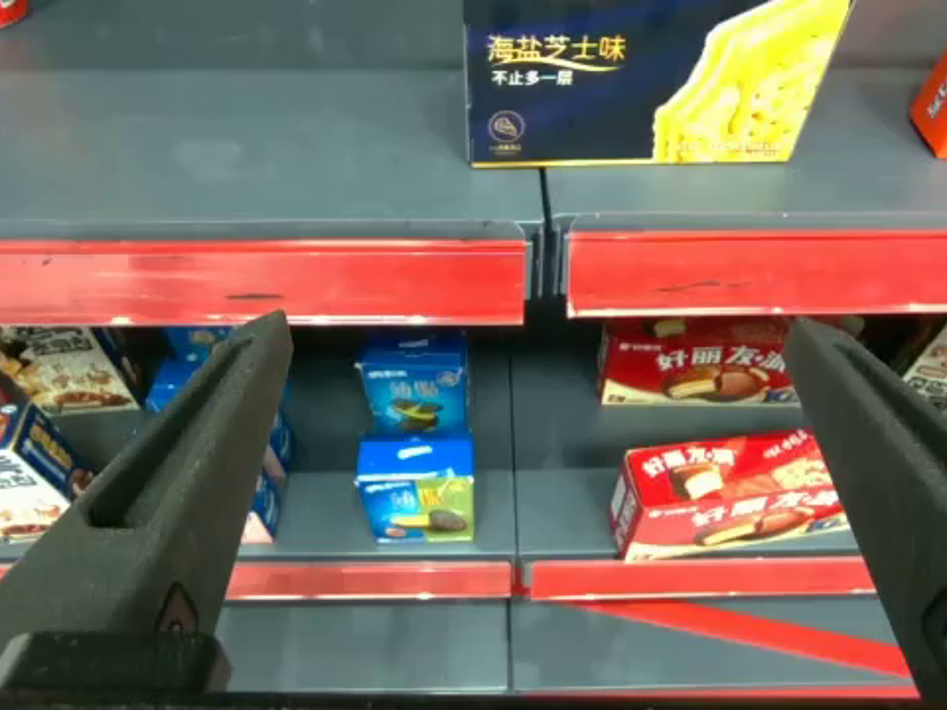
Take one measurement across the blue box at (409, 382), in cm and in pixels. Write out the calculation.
Real span ≈ 9.7 cm
Opposite edges: (364, 382), (466, 382)
Span in the image = 466 - 364 = 102 px
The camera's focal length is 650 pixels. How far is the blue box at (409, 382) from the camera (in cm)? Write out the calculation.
Depth = focal length × real span / span in the image = 650 × 9.7 / 102 = 61.8 cm
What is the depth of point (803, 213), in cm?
29.2
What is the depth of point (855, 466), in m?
0.10
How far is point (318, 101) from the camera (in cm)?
35.7
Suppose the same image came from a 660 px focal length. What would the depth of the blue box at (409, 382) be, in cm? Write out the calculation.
Depth = focal length × real span / span in the image = 660 × 9.7 / 102 = 62.8 cm
